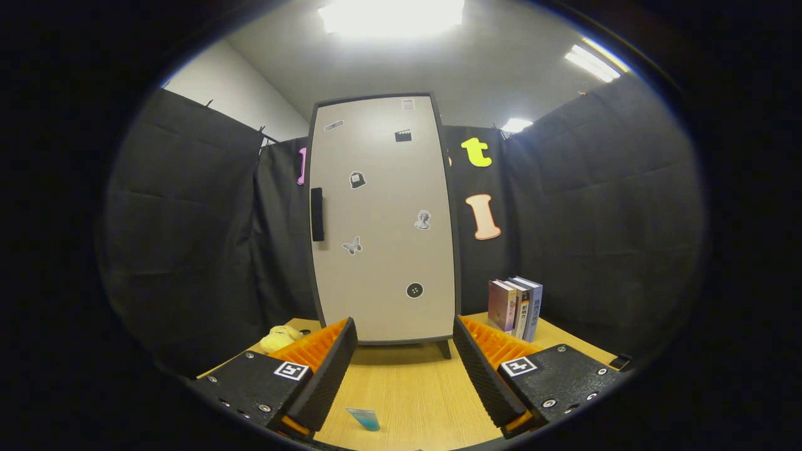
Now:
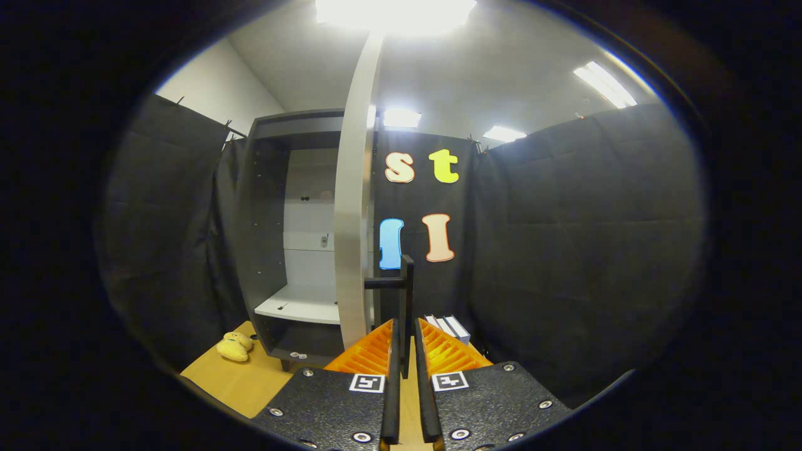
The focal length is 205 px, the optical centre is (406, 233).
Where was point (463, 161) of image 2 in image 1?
[493, 146]
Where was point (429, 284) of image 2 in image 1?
[480, 262]
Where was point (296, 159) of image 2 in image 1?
hidden
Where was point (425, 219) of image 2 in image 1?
[468, 200]
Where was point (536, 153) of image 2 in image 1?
[555, 129]
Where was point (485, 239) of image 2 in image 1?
[527, 213]
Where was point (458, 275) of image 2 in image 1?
[507, 250]
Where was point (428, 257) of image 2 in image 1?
[477, 235]
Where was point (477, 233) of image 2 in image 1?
[518, 210]
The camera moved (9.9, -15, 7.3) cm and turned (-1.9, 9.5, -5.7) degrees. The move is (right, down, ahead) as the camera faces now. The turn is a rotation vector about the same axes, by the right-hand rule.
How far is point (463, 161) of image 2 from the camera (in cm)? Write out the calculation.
Match in image 1: (493, 146)
Lens distortion: too large to triangulate
Depth ≈ 125.6 cm
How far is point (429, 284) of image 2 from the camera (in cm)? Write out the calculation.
Match in image 1: (480, 262)
Lens distortion: too large to triangulate
Depth ≈ 113.2 cm
